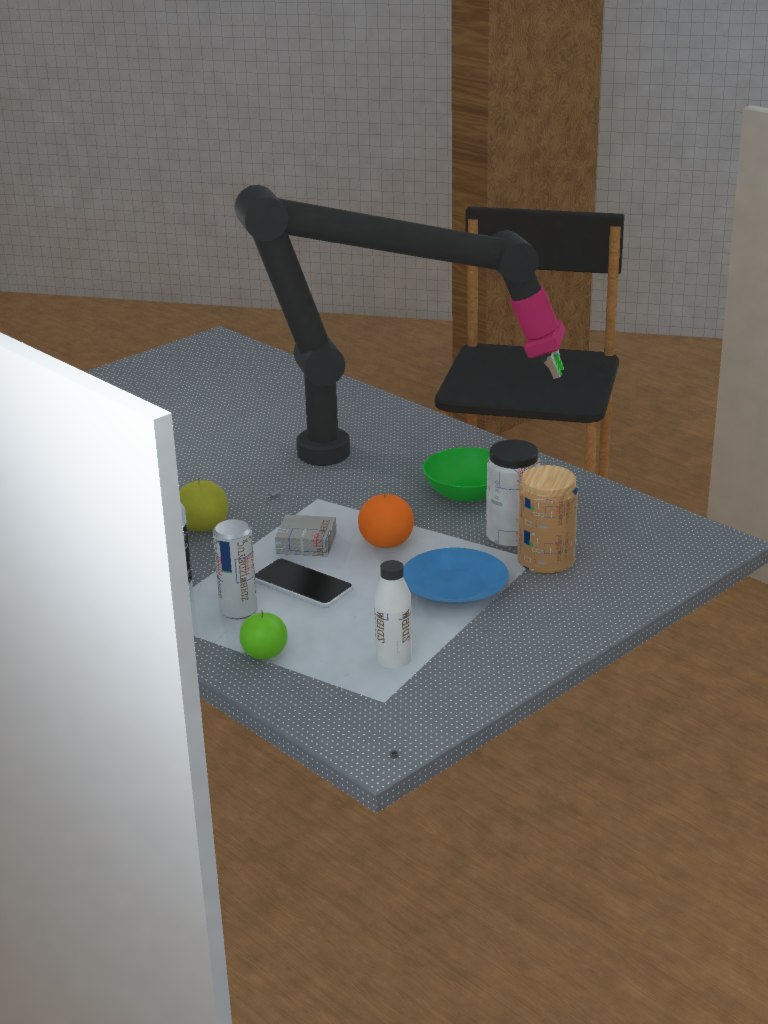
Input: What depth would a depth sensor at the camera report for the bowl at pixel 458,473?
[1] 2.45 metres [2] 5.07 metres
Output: 1
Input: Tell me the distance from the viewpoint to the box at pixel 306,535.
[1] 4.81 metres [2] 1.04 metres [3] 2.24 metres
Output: 3
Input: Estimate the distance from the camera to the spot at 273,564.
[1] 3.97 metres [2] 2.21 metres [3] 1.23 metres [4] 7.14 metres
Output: 2
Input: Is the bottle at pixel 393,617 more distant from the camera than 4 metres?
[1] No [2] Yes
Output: 1
